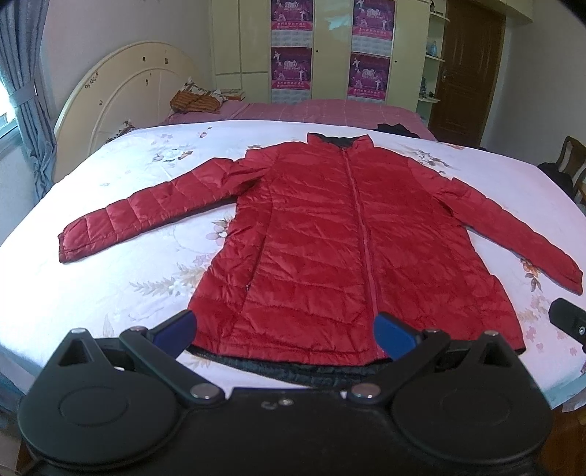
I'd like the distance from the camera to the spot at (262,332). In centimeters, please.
28.6cm

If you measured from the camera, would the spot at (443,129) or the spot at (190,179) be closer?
the spot at (190,179)

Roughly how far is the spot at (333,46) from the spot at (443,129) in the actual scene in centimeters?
171.3cm

